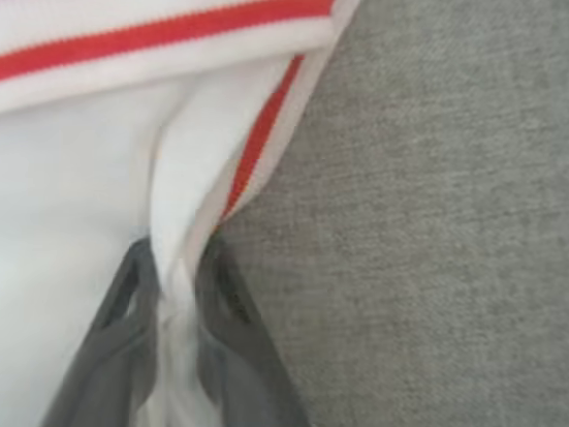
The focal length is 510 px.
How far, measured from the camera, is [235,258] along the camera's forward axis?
0.10 meters

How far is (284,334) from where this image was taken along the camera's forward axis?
0.10m

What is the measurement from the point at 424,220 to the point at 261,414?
0.05 m

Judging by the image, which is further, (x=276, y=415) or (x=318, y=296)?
(x=318, y=296)

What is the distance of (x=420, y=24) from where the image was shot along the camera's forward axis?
10.1 cm

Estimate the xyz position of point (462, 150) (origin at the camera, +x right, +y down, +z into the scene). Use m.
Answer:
(0.032, -0.011, 0.099)

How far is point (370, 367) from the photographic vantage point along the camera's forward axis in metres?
0.10

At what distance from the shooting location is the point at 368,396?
0.321 ft

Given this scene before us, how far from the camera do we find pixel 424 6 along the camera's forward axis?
10.1 centimetres

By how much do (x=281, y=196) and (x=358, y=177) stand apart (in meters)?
0.01

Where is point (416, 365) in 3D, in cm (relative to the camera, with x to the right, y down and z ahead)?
(2.4, 2.8, 9.8)

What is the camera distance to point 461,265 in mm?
98

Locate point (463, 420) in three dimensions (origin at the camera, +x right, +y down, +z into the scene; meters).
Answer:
(0.033, 0.038, 0.098)

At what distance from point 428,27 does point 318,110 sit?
2.5 centimetres

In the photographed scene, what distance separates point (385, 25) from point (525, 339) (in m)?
0.06

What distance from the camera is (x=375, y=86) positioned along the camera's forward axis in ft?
0.33

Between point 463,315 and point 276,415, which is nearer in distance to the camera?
point 276,415

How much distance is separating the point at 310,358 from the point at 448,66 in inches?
2.35

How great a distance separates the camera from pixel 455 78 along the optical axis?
0.328ft
